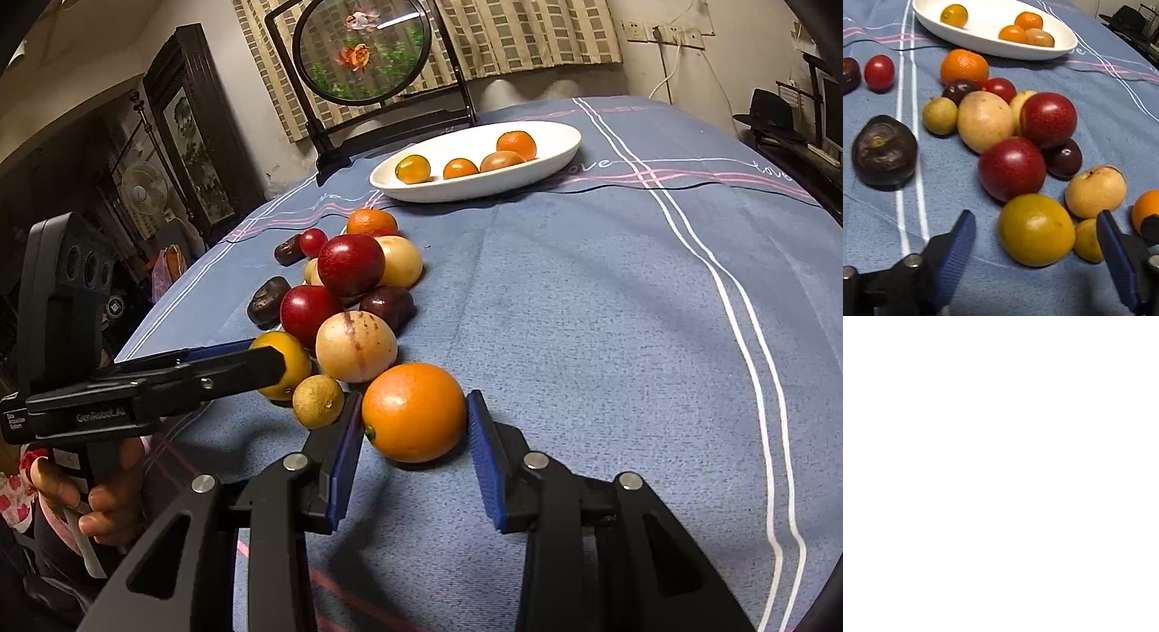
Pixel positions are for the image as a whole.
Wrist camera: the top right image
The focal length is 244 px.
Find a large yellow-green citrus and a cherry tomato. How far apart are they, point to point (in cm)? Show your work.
Large yellow-green citrus: at (1036, 228), depth ≈ 11.0 cm
Cherry tomato: at (879, 73), depth ≈ 16.6 cm
Gap in the image plane ≈ 16.6 cm
Depth gap = 16.6 - 11.0 = 5.6 cm
Total distance = √(gap in the image plane² + depth gap²) = √(16.6² + 5.6²) = 17.5 cm
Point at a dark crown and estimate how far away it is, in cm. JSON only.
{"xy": [884, 153], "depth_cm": 11.9}
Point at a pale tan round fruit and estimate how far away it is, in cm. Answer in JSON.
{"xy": [985, 121], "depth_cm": 15.4}
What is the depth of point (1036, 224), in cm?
11.1
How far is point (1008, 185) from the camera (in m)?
0.131
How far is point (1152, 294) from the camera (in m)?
0.061
